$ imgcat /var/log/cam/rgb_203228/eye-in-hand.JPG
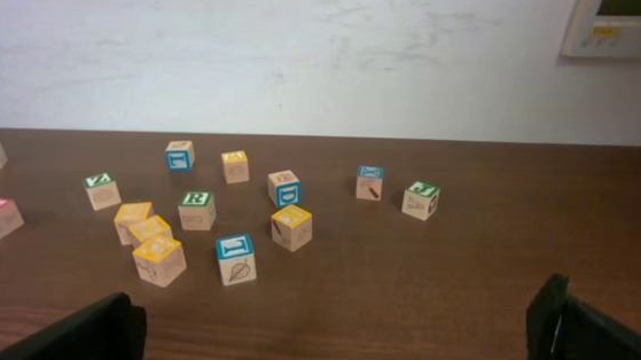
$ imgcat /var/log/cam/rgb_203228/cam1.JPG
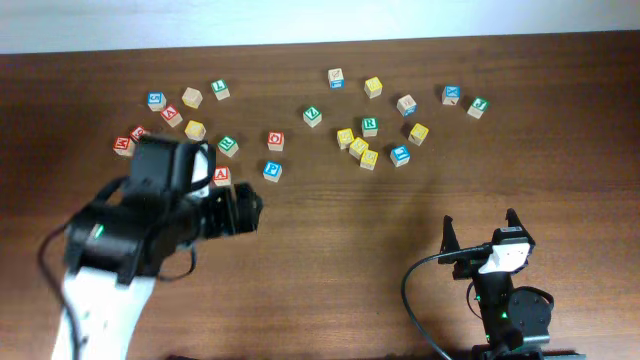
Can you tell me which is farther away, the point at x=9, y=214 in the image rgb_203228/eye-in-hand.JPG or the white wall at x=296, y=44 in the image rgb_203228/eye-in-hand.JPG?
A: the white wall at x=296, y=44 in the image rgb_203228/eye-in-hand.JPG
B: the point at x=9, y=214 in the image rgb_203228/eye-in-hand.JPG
A
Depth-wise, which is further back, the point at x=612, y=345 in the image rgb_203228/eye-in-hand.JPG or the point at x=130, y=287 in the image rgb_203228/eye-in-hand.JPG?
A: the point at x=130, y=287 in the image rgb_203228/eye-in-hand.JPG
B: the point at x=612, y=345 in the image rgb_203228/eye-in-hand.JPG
A
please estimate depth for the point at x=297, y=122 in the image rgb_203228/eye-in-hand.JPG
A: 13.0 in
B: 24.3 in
B
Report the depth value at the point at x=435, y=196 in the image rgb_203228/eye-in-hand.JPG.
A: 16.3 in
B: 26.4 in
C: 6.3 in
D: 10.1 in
A
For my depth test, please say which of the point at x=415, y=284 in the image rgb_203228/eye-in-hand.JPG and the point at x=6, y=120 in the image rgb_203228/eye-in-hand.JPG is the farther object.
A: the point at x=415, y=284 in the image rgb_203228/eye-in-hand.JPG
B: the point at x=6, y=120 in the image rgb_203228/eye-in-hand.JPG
B
